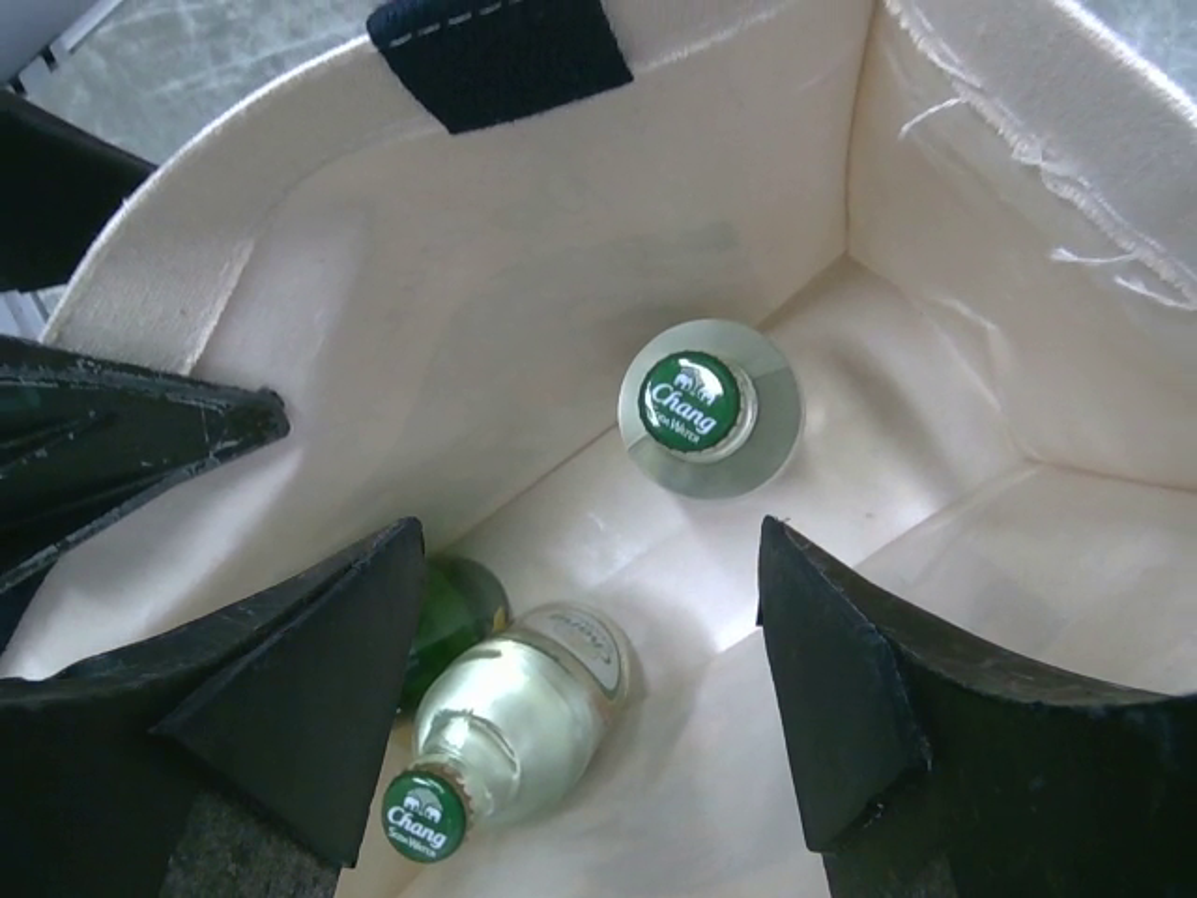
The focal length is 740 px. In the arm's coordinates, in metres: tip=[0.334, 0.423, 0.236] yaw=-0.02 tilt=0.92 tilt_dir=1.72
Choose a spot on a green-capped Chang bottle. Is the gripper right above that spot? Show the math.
Green-capped Chang bottle: at (707, 393)
Where the gripper would land: (703, 495)
Offset right in the image ≈ 0.019 m
Offset up in the image ≈ 0.033 m
Image right, in the arm's axes = (cos(yaw), sin(yaw)) = (cos(-0.02), sin(-0.02)) = (1.000, -0.020)
Image up, in the arm's axes = (-sin(yaw), cos(yaw)) = (0.020, 1.000)
Move = offset right · image right + offset up · image up = 0.019 · (1.000, -0.020) + 0.033 · (0.020, 1.000) = (0.020, 0.033) m
Target = tip + move = (0.334, 0.423) + (0.020, 0.033) = (0.354, 0.456) m
Distance to move = √(0.020² + 0.033²) = 0.039 m
Lined up (within 0.02 m)? 0.039 ≥ 0.02, so no
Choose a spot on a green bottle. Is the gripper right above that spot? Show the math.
Green bottle: at (468, 608)
Where the gripper would land: (703, 495)
Offset right in the image ≈ -0.104 m
Offset up in the image ≈ -0.052 m
Image right, in the arm's axes = (cos(yaw), sin(yaw)) = (cos(-0.02), sin(-0.02)) = (1.000, -0.020)
Image up, in the arm's axes = (-sin(yaw), cos(yaw)) = (0.020, 1.000)
Move = offset right · image right + offset up · image up = -0.104 · (1.000, -0.020) + (-0.052) · (0.020, 1.000) = (-0.105, -0.050) m
Target = tip + move = (0.334, 0.423) + (-0.105, -0.050) = (0.229, 0.373) m
Distance to move = √((-0.105)² + (-0.050)²) = 0.116 m
Lined up (within 0.02 m)? 0.116 ≥ 0.02, so no
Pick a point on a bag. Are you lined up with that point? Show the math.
Bag: at (975, 341)
Where the gripper would land: (703, 495)
Offset right in the image ≈ 0.117 m
Offset up in the image ≈ 0.065 m
Image right, in the arm's axes = (cos(yaw), sin(yaw)) = (cos(-0.02), sin(-0.02)) = (1.000, -0.020)
Image up, in the arm's axes = (-sin(yaw), cos(yaw)) = (0.020, 1.000)
Move = offset right · image right + offset up · image up = 0.117 · (1.000, -0.020) + 0.065 · (0.020, 1.000) = (0.118, 0.063) m
Target = tip + move = (0.334, 0.423) + (0.118, 0.063) = (0.452, 0.486) m
Distance to move = √(0.118² + 0.063²) = 0.134 m
Lined up (within 0.02 m)? 0.134 ≥ 0.02, so no
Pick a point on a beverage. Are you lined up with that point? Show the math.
Beverage: at (513, 721)
Where the gripper would land: (703, 495)
Offset right in the image ≈ -0.052 m
Offset up in the image ≈ -0.073 m
Image right, in the arm's axes = (cos(yaw), sin(yaw)) = (cos(-0.02), sin(-0.02)) = (1.000, -0.020)
Image up, in the arm's axes = (-sin(yaw), cos(yaw)) = (0.020, 1.000)
Move = offset right · image right + offset up · image up = -0.052 · (1.000, -0.020) + (-0.073) · (0.020, 1.000) = (-0.053, -0.072) m
Target = tip + move = (0.334, 0.423) + (-0.053, -0.072) = (0.281, 0.351) m
Distance to move = √((-0.053)² + (-0.072)²) = 0.089 m
Lined up (within 0.02 m)? 0.089 ≥ 0.02, so no
